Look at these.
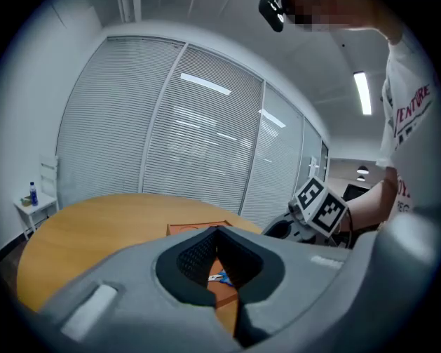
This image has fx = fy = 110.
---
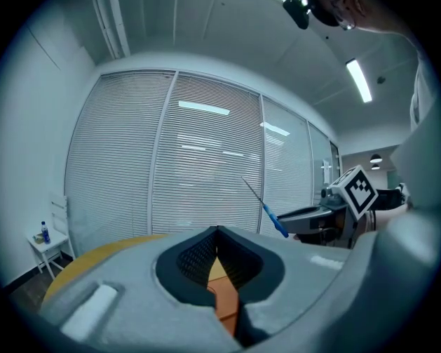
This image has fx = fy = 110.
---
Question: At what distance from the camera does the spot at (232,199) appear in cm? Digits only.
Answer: 101.4

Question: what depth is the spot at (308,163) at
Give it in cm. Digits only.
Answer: 144.2

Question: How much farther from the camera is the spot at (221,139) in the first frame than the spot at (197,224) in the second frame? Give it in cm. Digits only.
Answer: 13.7

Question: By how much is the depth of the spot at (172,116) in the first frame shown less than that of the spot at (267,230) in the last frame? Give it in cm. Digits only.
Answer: 30.5

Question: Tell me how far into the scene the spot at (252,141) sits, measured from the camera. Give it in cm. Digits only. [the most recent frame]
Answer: 111.4

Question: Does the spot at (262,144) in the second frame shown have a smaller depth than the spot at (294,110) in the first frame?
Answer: Yes

